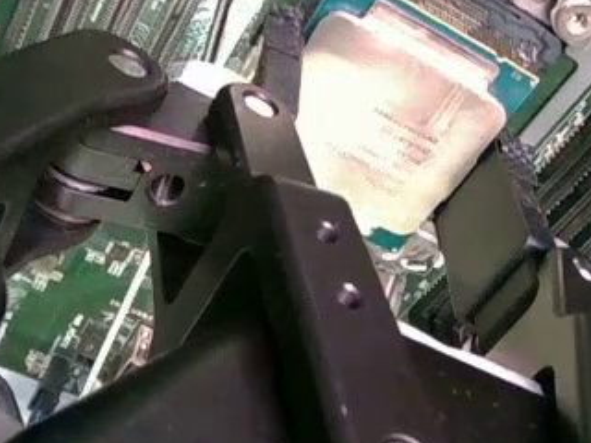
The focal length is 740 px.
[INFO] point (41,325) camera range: 21.8 cm
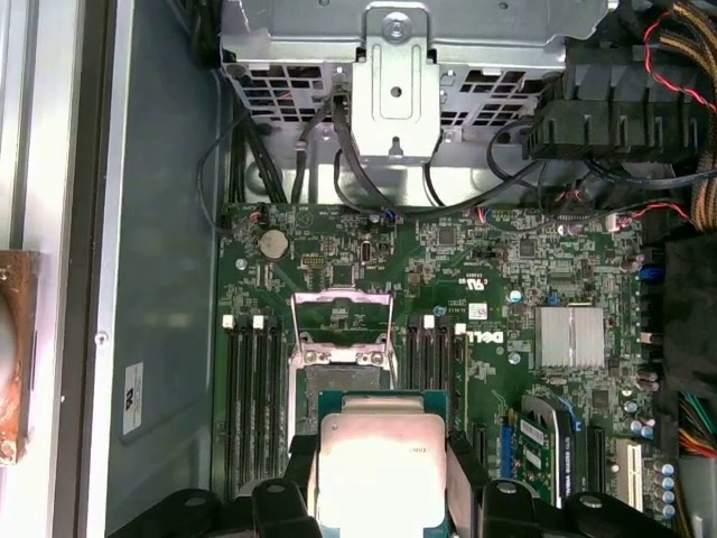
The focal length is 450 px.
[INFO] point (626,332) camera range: 31.4 cm
